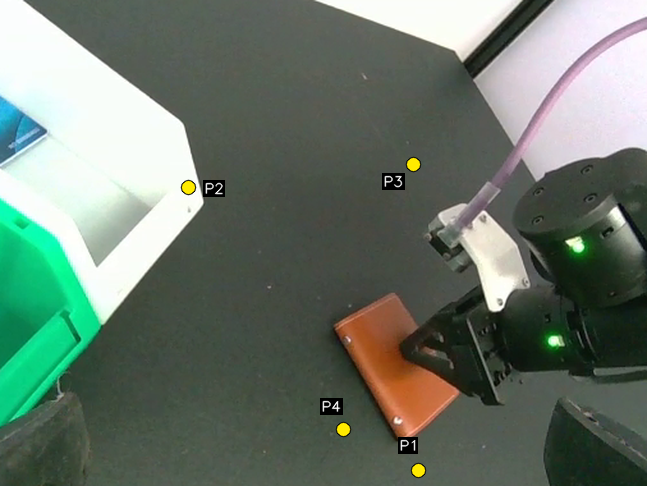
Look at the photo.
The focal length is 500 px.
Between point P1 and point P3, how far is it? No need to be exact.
360 mm
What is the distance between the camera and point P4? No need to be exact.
363 mm
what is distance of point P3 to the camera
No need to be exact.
617 mm
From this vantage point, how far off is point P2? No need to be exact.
342 mm
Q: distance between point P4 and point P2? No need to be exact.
204 mm
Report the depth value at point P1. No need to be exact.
381 mm
